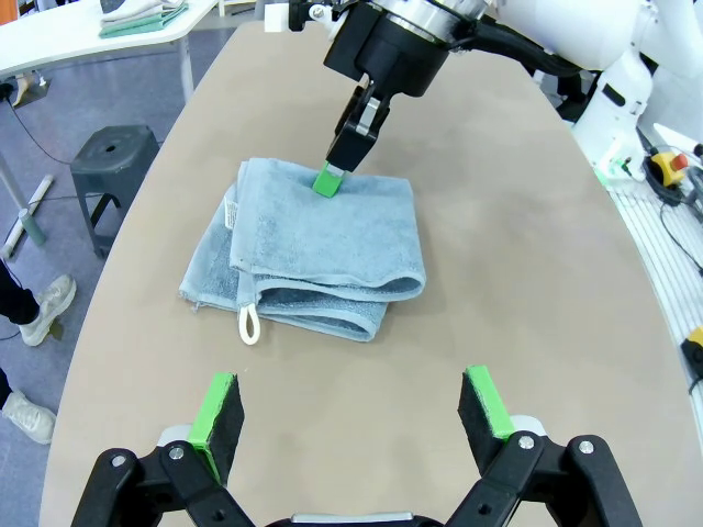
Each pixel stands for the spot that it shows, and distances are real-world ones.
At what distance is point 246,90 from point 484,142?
0.35 m

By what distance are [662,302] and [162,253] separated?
77.0 centimetres

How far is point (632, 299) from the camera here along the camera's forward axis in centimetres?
36.8

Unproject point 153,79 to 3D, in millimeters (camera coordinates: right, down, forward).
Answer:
(-1324, -1287, 2242)

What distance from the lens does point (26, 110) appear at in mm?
2044

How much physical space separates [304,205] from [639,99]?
0.73 metres

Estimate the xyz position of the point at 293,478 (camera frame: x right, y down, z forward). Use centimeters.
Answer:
(-3.8, 14.1, 24.3)

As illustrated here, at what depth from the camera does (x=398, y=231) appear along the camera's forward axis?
0.35 metres

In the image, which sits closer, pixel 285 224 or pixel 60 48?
pixel 285 224

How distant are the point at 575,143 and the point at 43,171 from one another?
2315mm

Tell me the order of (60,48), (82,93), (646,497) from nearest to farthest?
(646,497), (60,48), (82,93)

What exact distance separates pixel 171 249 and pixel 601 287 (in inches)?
17.38

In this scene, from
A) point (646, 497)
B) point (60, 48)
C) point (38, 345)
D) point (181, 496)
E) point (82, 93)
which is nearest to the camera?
point (181, 496)

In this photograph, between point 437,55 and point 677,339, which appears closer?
point 437,55

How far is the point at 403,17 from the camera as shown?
0.785 feet

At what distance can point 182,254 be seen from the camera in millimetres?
345

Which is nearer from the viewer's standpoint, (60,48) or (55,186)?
(60,48)

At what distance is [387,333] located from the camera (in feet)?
1.04

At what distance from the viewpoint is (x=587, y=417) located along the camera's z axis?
28.4cm

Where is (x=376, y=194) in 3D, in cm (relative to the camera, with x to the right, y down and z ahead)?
(2.5, -7.2, 37.3)

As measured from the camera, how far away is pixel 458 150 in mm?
482

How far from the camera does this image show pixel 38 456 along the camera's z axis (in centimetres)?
89.1

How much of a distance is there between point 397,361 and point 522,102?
53.8 cm
